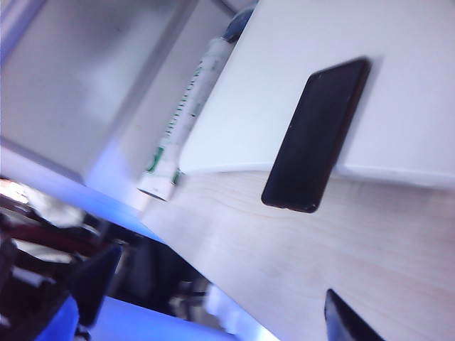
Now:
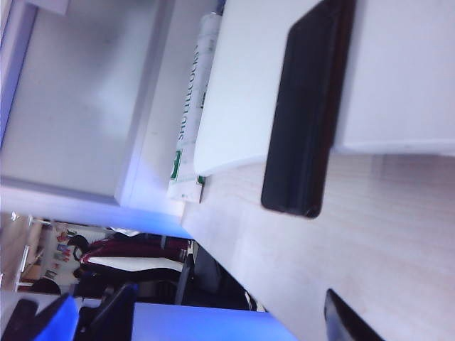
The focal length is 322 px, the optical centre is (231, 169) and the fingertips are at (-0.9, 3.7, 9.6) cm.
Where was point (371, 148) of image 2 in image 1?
[365, 171]
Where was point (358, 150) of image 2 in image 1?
[354, 171]
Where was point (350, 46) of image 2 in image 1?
[360, 100]
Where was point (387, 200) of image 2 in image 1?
[357, 216]
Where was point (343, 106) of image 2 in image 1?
[348, 139]
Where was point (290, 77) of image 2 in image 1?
[306, 111]
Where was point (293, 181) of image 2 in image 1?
[298, 183]
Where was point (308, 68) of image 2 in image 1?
[324, 107]
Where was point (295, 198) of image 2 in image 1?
[298, 196]
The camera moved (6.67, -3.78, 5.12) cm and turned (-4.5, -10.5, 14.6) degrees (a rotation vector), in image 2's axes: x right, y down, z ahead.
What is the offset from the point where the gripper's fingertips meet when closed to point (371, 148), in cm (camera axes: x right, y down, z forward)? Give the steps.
In image 1: (365, 171)
Lens distortion: small
With the camera's turn undone = (365, 171) rotated by (4.5, 10.5, -14.6) degrees = (434, 99)
Disparity in x = 434 - 371 = 63 px
Pixels from centre = 434 - 231 = 203 px
Depth = (focal length * move right - pixels from centre * move ahead) / disparity = (322 * 6.67 - 203 * 5.12) / 63 = (2147.74 - 1039.36) / 63 = 1108.38 / 63 = 17.6 cm
Right of the camera = (x - centre x) * depth / focal length = (371 - 231) * 17.6 / 322 = 7.7 cm
Down from the camera = (y - centre y) * depth / focal length = (148 - 169) * 17.6 / 322 = -1.1 cm
Offset = (right, down, depth) - fingertips = (7.7, -1.1, 17.6) - (-0.9, 3.7, 9.6) = (8.6, -4.8, 8.0) cm
Is that point where the fingertips would close? no
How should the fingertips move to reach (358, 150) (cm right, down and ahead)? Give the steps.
In image 1: (354, 171)
Lens distortion: small
With the camera's turn undone = (354, 171) rotated by (4.5, 10.5, -14.6) degrees = (421, 103)
Disparity in x = 421 - 358 = 63 px
Pixels from centre = 421 - 231 = 190 px
Depth = (focal length * move right - pixels from centre * move ahead) / disparity = (322 * 6.67 - 190 * 5.12) / 63 = (2147.74 - 972.8) / 63 = 1174.94 / 63 = 18.6 cm
Right of the camera = (x - centre x) * depth / focal length = (358 - 231) * 18.6 / 322 = 7.3 cm
Down from the camera = (y - centre y) * depth / focal length = (150 - 169) * 18.6 / 322 = -1.1 cm
Offset = (right, down, depth) - fingertips = (7.3, -1.1, 18.6) - (-0.9, 3.7, 9.6) = (8.2, -4.8, 9.0) cm
Is that point where the fingertips would close? no
